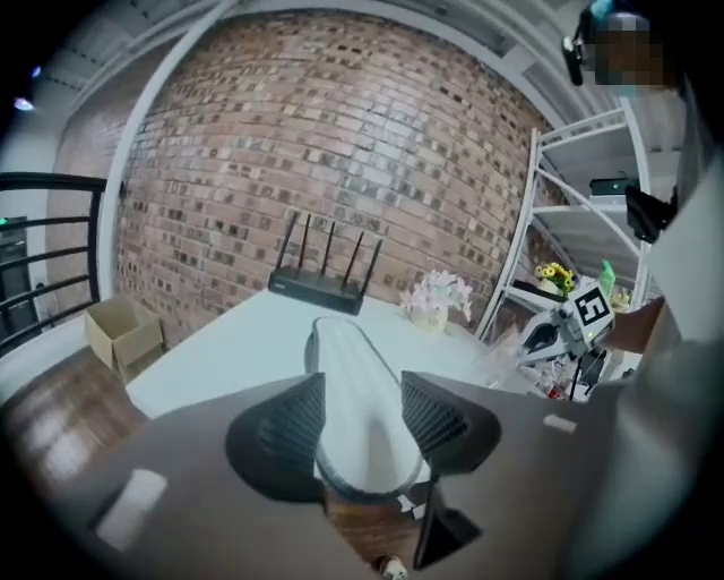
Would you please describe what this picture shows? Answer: A gripper with two dark, ribbed fingers is around a long white object by a white table, which holds a black router with four antennas and a pot of pale flowers, with a brick wall behind, an open cardboard box to the left and white shelving to the right.
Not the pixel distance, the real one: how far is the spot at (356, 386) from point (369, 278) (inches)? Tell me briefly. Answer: It comes to 14.5 inches.
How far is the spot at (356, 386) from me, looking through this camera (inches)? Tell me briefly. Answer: The depth is 8.4 inches.
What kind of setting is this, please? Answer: It is an indoor space with a brick wall, a wooden floor and a white table.
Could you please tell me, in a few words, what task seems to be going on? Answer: Gripping a white, shoe-shaped object
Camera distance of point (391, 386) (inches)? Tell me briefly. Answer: Roughly 9.2 inches.
